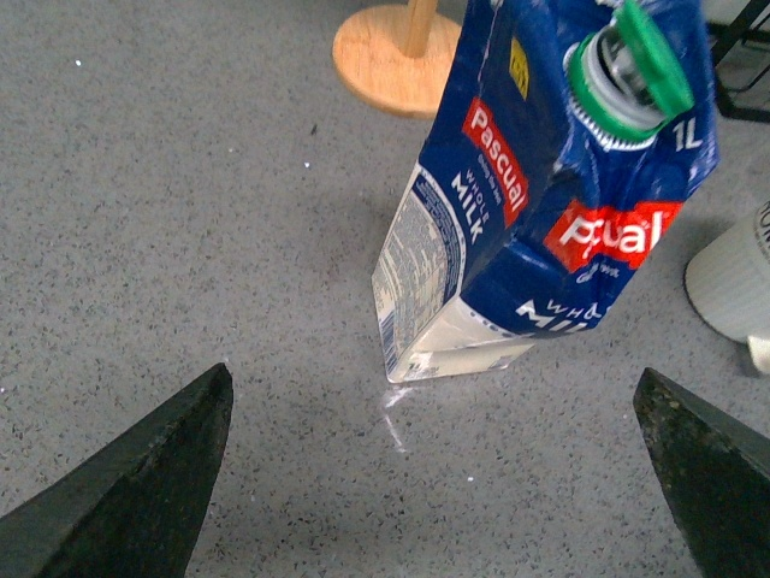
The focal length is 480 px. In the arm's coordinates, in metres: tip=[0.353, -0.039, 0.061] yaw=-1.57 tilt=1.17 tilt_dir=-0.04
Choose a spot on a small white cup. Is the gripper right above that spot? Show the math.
Small white cup: at (728, 276)
Where the gripper would land: (364, 537)
Offset right in the image ≈ 0.221 m
Offset up in the image ≈ 0.145 m
Image right, in the arm's axes = (cos(yaw), sin(yaw)) = (cos(-1.57), sin(-1.57)) = (0.001, -1.000)
Image up, in the arm's axes = (-sin(yaw), cos(yaw)) = (1.000, 0.001)
Move = offset right * image right + offset up * image up = 0.221 * (0.001, -1.000) + 0.145 * (1.000, 0.001) = (0.145, -0.221) m
New position = tip + move = (0.353, -0.039) + (0.145, -0.221) = (0.498, -0.260) m
Distance to move = sqrt(0.145^2 + (-0.221)^2) = 0.264 m
Lined up (within 0.02 m)? 0.264 >= 0.02, so no
